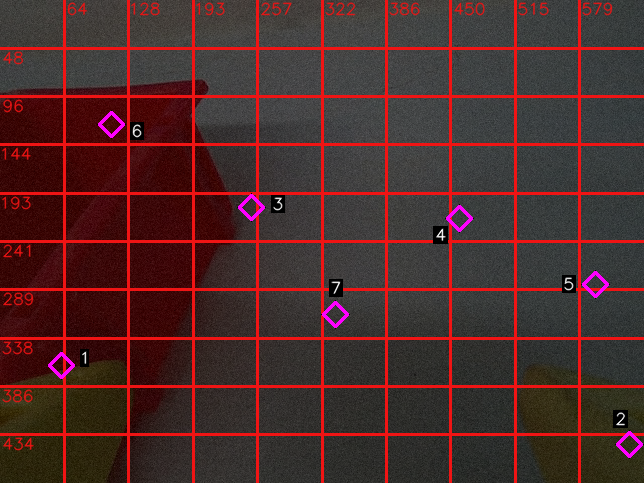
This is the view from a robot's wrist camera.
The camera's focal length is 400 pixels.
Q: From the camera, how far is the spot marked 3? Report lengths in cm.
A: 23.8
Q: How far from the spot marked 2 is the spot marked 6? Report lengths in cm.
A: 22.9
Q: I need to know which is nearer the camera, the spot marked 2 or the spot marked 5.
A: spot marked 2
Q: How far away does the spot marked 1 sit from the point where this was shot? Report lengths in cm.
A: 11.7
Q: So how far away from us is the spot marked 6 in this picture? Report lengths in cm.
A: 20.2
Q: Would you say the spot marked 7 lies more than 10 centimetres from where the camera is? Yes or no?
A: Yes.
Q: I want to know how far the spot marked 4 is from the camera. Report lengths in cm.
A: 20.7
